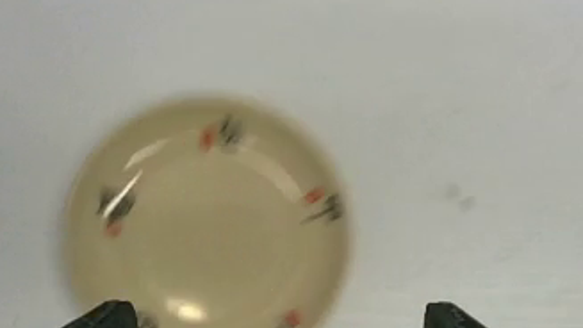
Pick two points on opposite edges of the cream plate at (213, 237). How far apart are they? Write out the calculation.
Real size: about 15.6 cm
Edge pixels: (98, 144), (319, 325)
Size in pixels = sqrt((319 - 98)^2 + (325 - 144)^2) = 286 px
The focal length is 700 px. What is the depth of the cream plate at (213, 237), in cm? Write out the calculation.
Depth = focal length * real size / size in pixels = 700 * 15.6 / 286 = 38.2 cm
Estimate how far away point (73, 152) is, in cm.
38.5
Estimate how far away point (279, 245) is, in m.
0.381
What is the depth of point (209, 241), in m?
0.379
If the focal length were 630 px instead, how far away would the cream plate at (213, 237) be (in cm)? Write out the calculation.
Depth = focal length * real size / size in pixels = 630 * 15.6 / 286 = 34.4 cm
